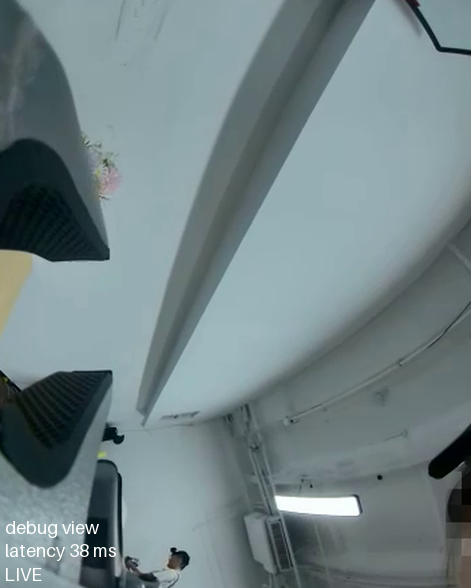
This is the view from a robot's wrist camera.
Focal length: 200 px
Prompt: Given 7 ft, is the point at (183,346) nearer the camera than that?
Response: yes

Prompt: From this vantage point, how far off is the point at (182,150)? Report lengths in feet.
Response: 1.7 ft

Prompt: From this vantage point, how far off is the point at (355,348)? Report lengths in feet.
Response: 5.8 ft

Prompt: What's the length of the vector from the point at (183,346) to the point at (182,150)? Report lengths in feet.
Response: 3.0 ft

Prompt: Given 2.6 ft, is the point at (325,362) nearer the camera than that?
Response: no

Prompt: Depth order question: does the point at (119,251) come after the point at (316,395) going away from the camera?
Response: no

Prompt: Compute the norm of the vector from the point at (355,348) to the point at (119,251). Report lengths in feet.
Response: 6.7 ft

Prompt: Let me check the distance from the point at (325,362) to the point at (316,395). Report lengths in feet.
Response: 1.3 ft

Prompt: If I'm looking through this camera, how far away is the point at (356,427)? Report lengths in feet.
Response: 5.6 ft

